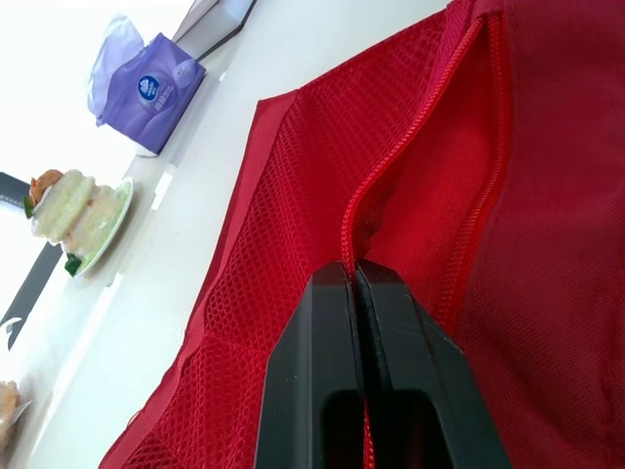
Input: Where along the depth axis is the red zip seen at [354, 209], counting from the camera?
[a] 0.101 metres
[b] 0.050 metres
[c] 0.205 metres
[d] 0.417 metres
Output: [a]
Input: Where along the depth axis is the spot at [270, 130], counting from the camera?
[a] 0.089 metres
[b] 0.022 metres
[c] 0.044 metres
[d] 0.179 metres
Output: [d]
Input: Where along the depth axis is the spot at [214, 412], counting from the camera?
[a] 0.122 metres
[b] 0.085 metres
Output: [a]
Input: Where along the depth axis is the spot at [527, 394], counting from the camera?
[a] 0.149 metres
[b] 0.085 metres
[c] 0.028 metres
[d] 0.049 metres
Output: [b]
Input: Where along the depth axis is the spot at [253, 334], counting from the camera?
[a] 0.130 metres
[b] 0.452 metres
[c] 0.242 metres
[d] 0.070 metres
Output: [a]
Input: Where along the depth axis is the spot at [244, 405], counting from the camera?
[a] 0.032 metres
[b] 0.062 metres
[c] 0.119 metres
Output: [c]
